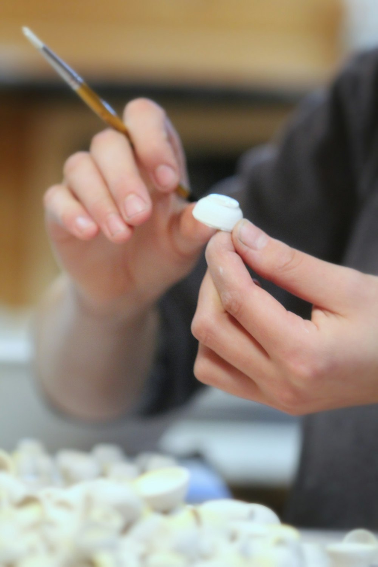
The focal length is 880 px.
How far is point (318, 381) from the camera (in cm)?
38.8
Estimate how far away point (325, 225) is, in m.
0.628
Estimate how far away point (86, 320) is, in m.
0.593
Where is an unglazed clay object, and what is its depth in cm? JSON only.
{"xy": [240, 511], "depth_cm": 40.4}
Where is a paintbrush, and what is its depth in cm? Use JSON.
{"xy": [87, 93], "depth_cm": 46.1}
